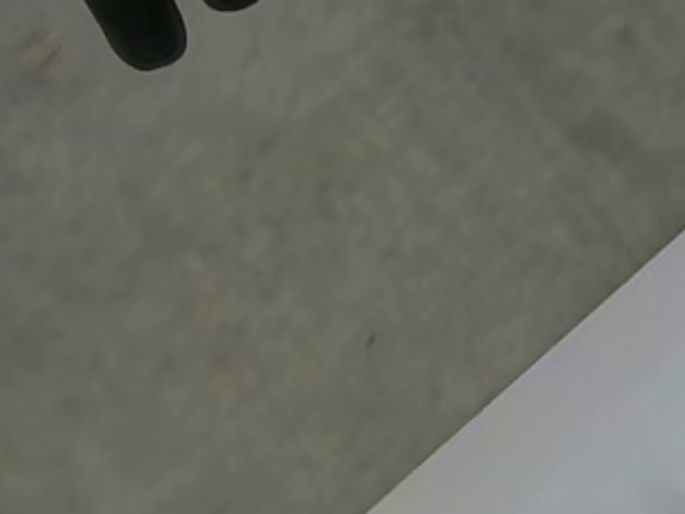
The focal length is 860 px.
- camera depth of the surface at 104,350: 26.1 inches
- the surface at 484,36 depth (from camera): 25.6 inches
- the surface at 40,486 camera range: 26.4 inches
